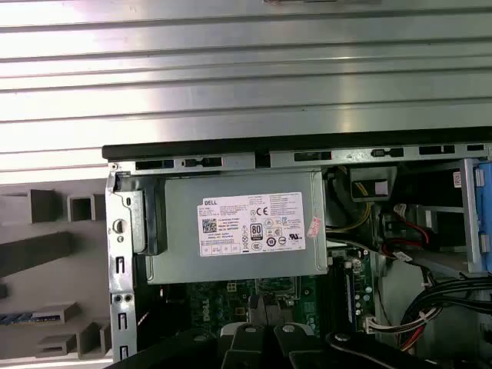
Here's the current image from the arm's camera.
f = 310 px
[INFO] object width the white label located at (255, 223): 4.3 cm.
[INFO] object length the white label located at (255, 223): 7.7 cm.
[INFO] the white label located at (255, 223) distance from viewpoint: 22.4 cm.
